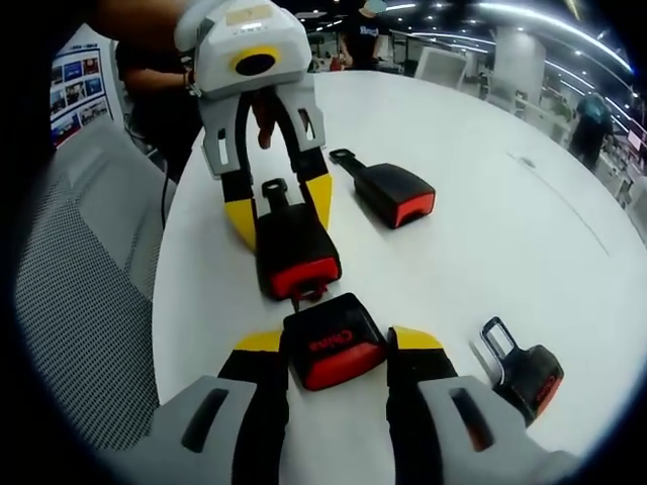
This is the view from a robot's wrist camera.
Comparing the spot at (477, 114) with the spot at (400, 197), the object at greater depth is the spot at (477, 114).
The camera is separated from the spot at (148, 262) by 7.2 inches.
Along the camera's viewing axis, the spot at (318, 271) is 5.2 inches out.
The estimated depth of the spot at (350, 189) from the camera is 8.7 inches.
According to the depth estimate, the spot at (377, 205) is 7.3 inches from the camera.
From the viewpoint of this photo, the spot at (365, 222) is 7.4 inches away.
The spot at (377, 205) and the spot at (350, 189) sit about 1.9 inches from each other.
